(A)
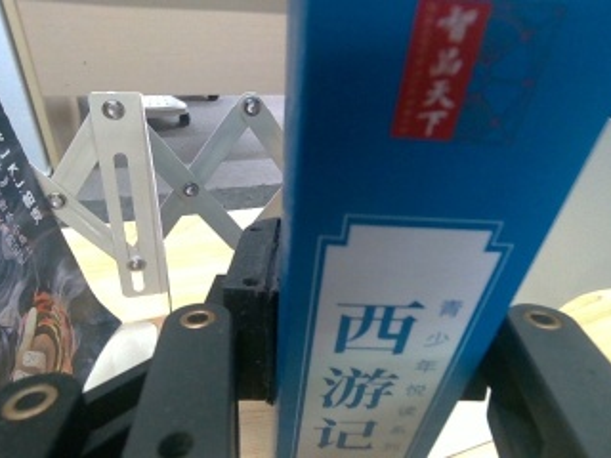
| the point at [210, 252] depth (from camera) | 13.5 in |
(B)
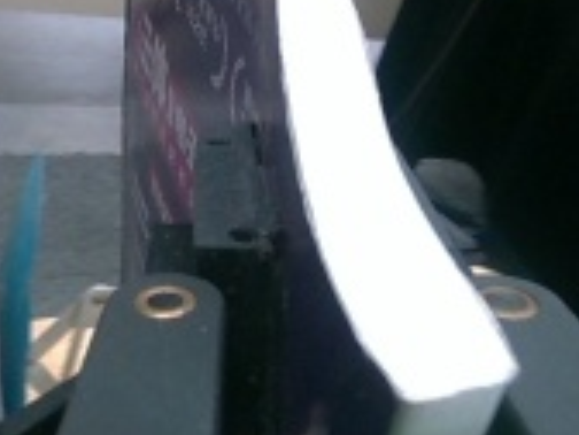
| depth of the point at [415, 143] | 71.2 in |
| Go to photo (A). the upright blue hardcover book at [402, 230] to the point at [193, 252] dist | 12.0 in |
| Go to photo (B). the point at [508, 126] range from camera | 69.5 in |
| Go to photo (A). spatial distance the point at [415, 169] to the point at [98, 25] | 54.1 in |
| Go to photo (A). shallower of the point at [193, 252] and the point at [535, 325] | The point at [535, 325] |
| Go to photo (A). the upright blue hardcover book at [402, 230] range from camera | 2.1 in |
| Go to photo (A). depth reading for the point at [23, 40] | 43.6 in |
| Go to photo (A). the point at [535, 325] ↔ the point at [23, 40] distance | 55.8 in |
